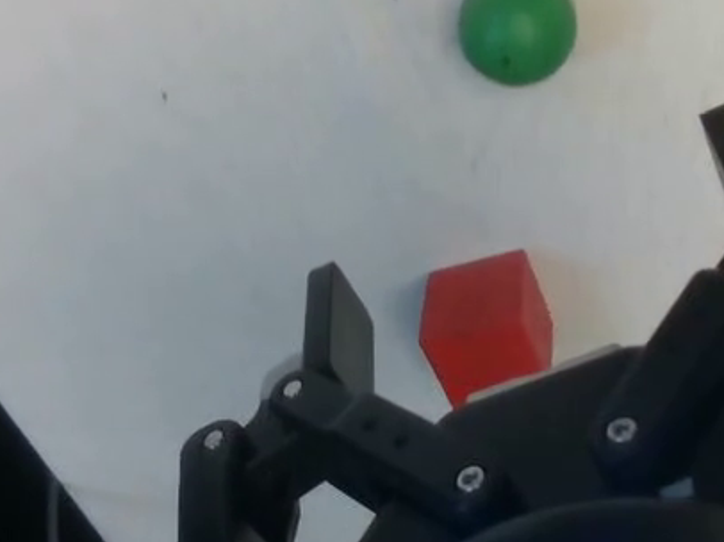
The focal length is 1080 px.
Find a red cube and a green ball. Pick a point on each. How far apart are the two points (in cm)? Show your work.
Red cube: at (487, 323), depth ~ 47.9 cm
Green ball: at (516, 20), depth ~ 39.0 cm
Difference in the image plane ~ 10.5 cm
Depth difference = 47.9 - 39.0 = 8.9 cm
Straight-line distance = sqrt(difference in the image plane**2 + depth difference**2) = sqrt(10.5**2 + 8.9**2) = 13.8 cm
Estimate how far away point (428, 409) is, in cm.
59.1
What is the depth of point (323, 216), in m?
0.51
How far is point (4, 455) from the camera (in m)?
0.73
